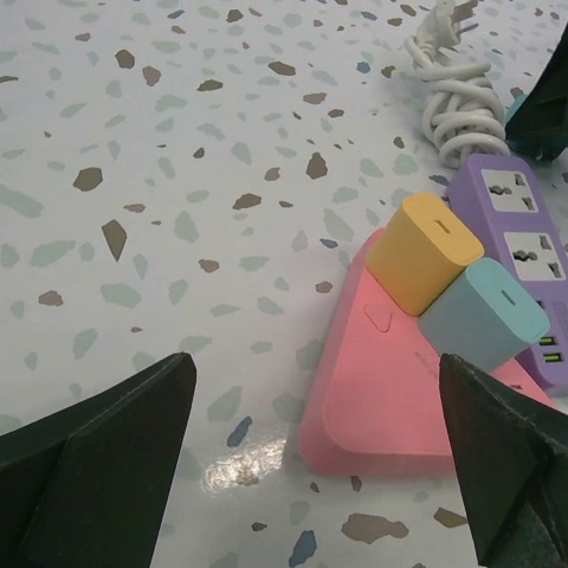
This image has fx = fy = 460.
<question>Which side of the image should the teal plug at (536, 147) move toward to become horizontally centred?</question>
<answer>Left</answer>
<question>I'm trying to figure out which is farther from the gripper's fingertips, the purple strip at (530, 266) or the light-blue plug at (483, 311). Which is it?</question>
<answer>The purple strip</answer>
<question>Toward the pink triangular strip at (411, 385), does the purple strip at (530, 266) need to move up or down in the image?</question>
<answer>Down</answer>
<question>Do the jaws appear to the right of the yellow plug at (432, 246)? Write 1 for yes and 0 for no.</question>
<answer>0</answer>
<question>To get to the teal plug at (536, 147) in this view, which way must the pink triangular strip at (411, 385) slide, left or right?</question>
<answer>Right</answer>
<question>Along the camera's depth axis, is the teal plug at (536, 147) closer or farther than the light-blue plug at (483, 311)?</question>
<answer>Farther</answer>
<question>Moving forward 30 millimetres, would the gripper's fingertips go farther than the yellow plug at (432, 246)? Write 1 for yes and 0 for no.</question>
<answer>0</answer>
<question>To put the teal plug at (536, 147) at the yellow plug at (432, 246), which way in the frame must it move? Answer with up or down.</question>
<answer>Down</answer>
